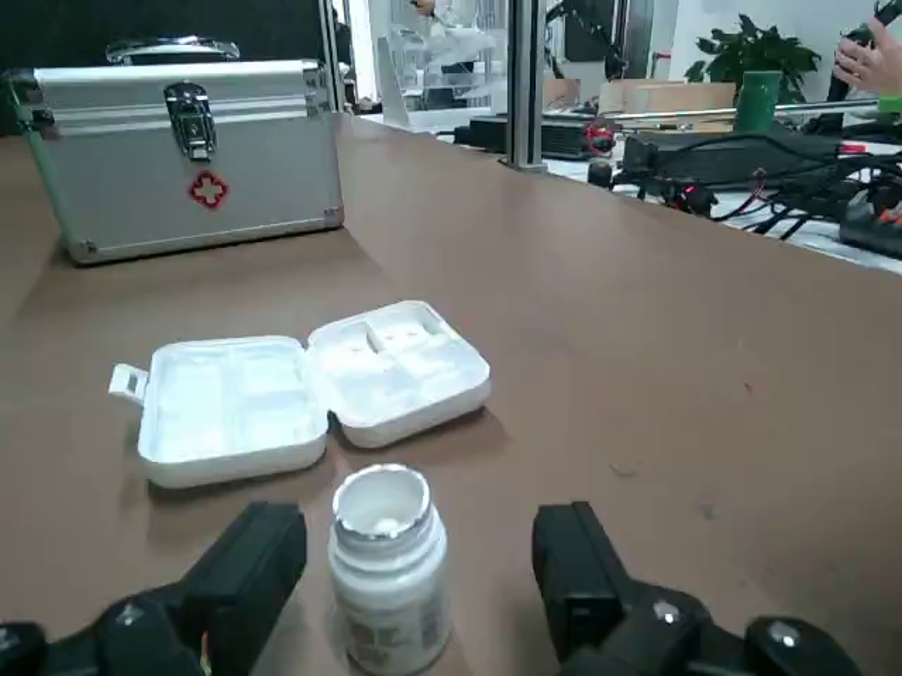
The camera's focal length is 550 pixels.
<question>How far is the small white plastic medicine bottle from me, looking through this camera?
a) 0.28 meters b) 0.14 meters</question>
<answer>b) 0.14 meters</answer>
<question>Tell me the width of the silver carry case at (x=179, y=155) in the real world.
a) 0.15 meters b) 0.09 meters c) 0.05 meters</question>
<answer>a) 0.15 meters</answer>
